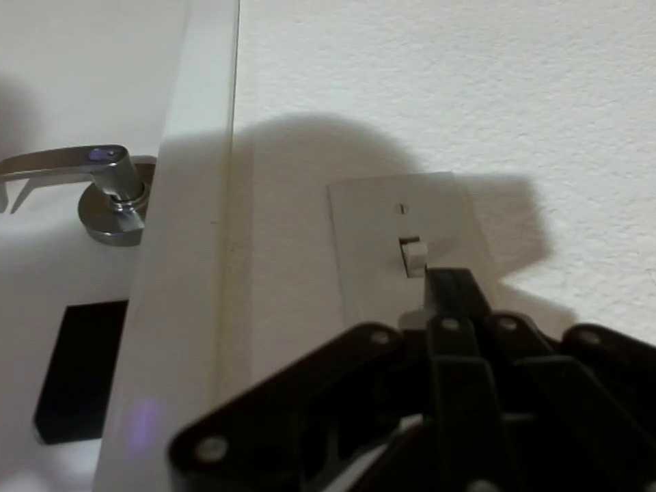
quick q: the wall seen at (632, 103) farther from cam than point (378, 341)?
Yes.

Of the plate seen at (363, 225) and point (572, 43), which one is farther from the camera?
Point (572, 43).

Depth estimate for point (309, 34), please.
0.375 m.

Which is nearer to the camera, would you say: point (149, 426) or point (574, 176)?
Point (149, 426).

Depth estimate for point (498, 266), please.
0.235 m.

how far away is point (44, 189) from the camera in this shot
0.485 m.

